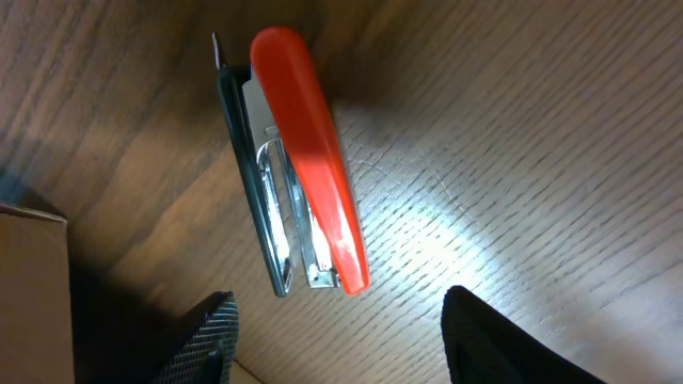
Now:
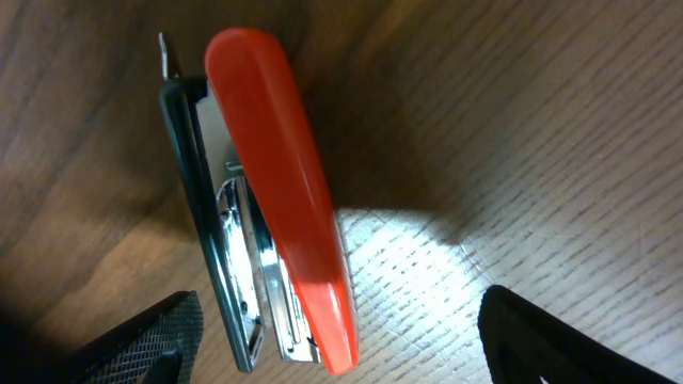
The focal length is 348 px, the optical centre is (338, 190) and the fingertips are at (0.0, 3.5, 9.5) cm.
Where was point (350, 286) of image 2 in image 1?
[360, 229]
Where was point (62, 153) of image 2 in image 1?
[129, 130]
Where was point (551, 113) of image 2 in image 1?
[511, 82]
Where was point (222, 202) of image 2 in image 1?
[260, 161]
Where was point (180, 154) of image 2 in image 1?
[231, 124]
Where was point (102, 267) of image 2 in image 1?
[161, 222]
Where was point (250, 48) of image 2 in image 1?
[282, 45]
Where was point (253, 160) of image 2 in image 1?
[286, 129]
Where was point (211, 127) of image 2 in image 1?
[254, 104]
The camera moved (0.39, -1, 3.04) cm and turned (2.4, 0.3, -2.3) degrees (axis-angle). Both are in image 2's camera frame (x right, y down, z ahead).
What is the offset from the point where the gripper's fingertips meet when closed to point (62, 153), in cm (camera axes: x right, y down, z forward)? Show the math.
Same point in image 1: (129, 130)
Lens distortion: small
Without the rotation = (129, 130) rotated by (-2.4, -0.3, 2.3) degrees = (130, 136)
Parallax in x = 130 - 62 = 68 px
Pixels from centre = 130 - 338 = -208 px
Depth = (focal length × move right - pixels from centre × move ahead) / parallax = (348 × 0.39 - (-208) × 3.04) / 68 = (135.72 - (-632.32)) / 68 = 768.04 / 68 = 11.3 cm
Right of the camera = (x - centre x) × depth / focal length = (62 - 338) × 11.3 / 348 = -9.0 cm
Down from the camera = (y - centre y) × depth / focal length = (153 - 190) × 11.3 / 348 = -1.2 cm
From the fingertips = (right, down, depth) - fingertips = (-9.0, -1.2, 11.3) - (0.0, 3.5, 9.5) = (-9.0, -4.7, 1.8) cm
Between the fingers? no
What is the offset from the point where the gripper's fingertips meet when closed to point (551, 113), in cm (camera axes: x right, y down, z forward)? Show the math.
Same point in image 1: (511, 82)
Lens distortion: small
Without the rotation = (511, 82) rotated by (-2.4, -0.3, 2.3) degrees = (511, 105)
Parallax in x = 511 - 551 = -40 px
Pixels from centre = 511 - 338 = 173 px
Depth = (focal length × move right - pixels from centre × move ahead) / parallax = (348 × 0.39 - 173 × 3.04) / (-40) = (135.72 - 525.92) / (-40) = -390.2 / (-40) = 9.8 cm
Right of the camera = (x - centre x) × depth / focal length = (551 - 338) × 9.8 / 348 = 6.0 cm
Down from the camera = (y - centre y) × depth / focal length = (113 - 190) × 9.8 / 348 = -2.2 cm
From the fingertips = (right, down, depth) - fingertips = (6.0, -2.2, 9.8) - (0.0, 3.5, 9.5) = (6.0, -5.7, 0.3) cm
Between the fingers? no
